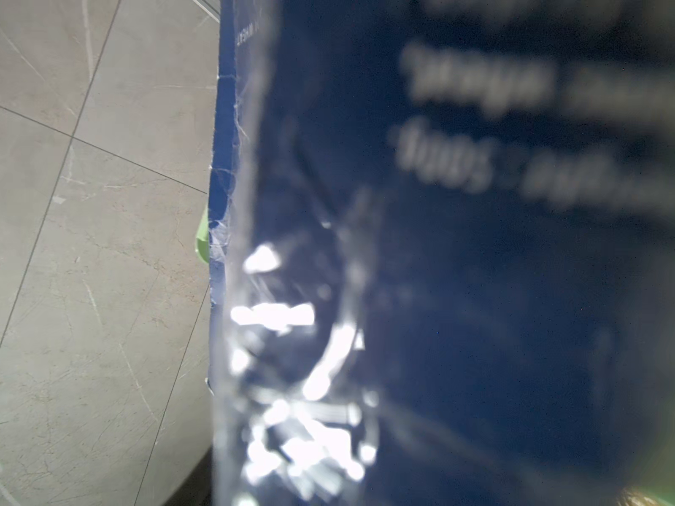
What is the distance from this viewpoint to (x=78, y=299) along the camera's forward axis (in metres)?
0.452

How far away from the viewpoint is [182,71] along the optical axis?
477 millimetres

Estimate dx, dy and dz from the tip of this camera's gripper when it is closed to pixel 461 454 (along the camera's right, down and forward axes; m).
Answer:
(0.042, 0.013, 0.001)

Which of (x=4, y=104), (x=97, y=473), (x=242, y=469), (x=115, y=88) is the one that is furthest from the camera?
(x=97, y=473)

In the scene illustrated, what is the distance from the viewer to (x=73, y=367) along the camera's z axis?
467mm

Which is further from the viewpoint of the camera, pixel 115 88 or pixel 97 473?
pixel 97 473

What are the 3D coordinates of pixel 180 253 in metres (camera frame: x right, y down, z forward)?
(-0.294, 0.001, 0.535)

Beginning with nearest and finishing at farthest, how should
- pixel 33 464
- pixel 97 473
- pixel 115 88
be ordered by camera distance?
pixel 115 88
pixel 33 464
pixel 97 473

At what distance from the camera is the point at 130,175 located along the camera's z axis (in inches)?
18.15

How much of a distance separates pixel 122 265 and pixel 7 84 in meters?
0.255

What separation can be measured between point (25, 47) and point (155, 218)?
9.61 inches

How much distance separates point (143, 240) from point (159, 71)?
10.27 inches

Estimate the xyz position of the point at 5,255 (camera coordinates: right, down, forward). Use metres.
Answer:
(-0.451, 0.003, 0.389)

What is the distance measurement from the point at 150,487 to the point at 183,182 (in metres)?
0.598

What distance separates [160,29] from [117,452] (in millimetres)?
703

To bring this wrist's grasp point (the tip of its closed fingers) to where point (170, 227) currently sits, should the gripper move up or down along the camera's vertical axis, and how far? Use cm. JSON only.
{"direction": "up", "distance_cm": 9.3}

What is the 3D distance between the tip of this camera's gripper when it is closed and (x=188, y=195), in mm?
530

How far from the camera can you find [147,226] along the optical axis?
0.491 meters

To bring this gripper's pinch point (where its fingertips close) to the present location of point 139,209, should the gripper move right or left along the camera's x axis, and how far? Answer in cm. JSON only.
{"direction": "left", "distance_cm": 33.1}

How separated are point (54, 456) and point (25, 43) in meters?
0.585

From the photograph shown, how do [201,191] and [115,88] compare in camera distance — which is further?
[201,191]

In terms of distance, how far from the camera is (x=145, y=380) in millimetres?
545

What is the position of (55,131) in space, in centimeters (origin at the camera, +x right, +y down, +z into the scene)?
(-38.9, -15.7, 39.5)

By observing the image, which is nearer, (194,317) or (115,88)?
(115,88)

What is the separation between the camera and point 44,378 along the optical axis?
446 mm

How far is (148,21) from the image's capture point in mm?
435

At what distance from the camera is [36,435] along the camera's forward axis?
0.455 meters
